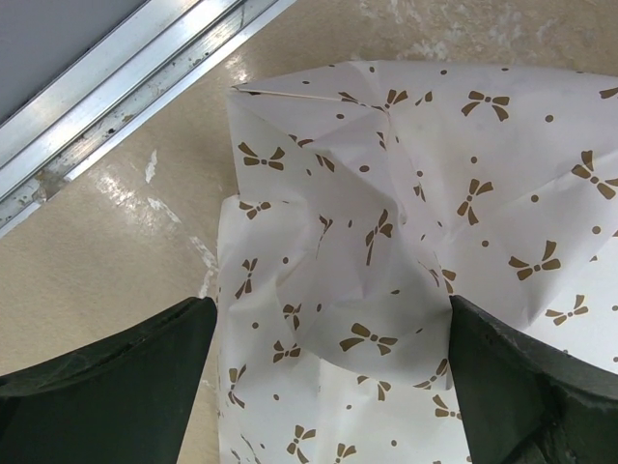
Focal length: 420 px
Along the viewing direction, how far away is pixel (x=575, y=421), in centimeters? 6.1 cm
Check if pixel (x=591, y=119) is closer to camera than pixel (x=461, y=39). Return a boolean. true
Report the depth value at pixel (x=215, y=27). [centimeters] 19.8 cm
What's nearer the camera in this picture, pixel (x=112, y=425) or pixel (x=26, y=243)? pixel (x=112, y=425)
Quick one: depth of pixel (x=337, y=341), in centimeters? 12.7 cm
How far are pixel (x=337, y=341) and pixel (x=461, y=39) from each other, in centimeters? 14.5 cm
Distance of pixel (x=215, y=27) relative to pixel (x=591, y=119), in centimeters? 16.5 cm
